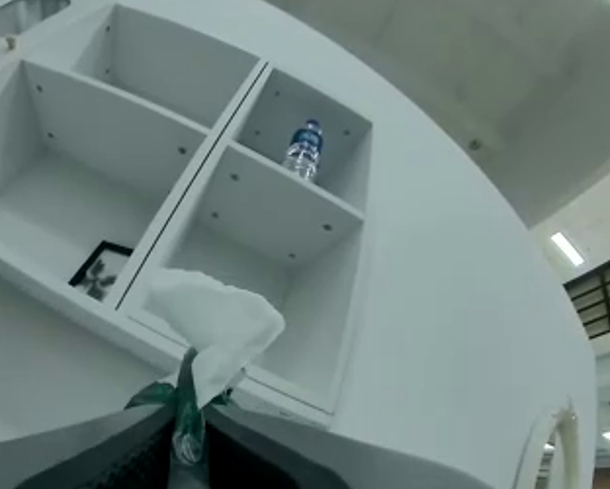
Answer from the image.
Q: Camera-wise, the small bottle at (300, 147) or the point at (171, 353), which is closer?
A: point at (171, 353)
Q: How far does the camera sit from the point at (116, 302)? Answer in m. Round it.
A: 0.26
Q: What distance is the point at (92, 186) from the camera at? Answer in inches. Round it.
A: 20
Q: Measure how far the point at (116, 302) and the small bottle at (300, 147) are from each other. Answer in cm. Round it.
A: 45
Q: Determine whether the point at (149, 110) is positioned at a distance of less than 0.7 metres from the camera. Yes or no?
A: yes
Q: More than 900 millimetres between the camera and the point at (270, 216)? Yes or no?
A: no
